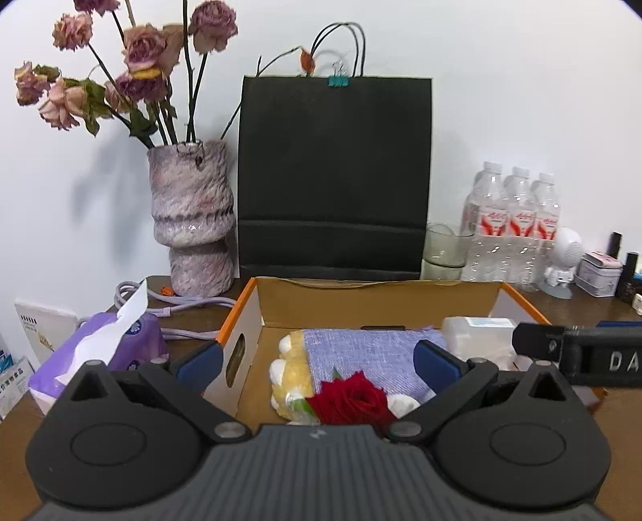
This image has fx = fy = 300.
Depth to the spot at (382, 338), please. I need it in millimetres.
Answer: 248 mm or so.
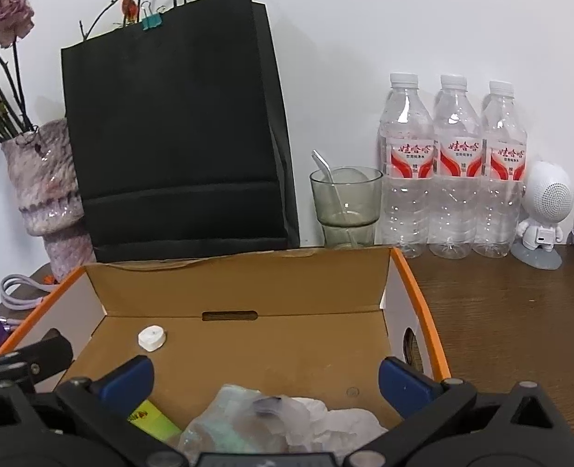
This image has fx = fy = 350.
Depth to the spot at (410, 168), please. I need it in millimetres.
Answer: 366 mm or so.
